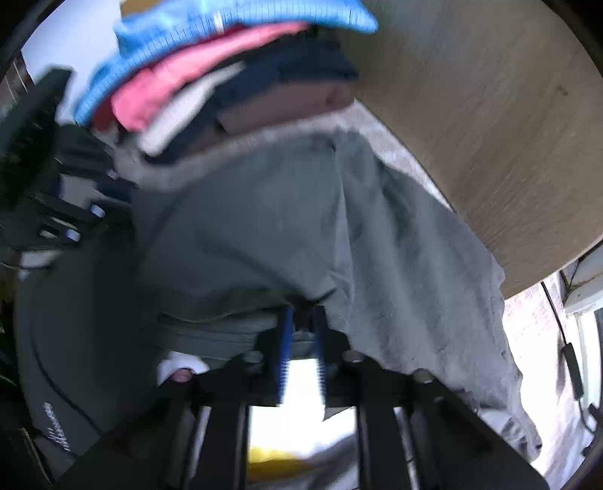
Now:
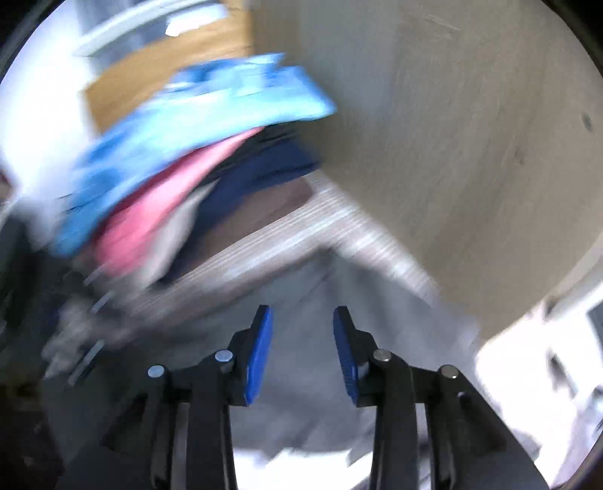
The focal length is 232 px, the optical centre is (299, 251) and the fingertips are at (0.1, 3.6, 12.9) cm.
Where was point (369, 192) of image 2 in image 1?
[403, 115]
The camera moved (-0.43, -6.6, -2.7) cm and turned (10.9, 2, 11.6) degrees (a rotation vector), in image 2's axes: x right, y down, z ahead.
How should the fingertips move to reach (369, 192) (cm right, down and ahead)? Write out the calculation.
Same point in image 1: (403, 115)
Lens distortion: too large to triangulate
Depth: about 29.0 cm
Right of the camera: about 9.3 cm
Down from the camera: about -7.9 cm
Offset = (right, down, depth) - fingertips = (9.3, -7.9, 29.0) - (0.1, 3.6, 12.9) = (9.2, -11.5, 16.1) cm
Between the fingers? no
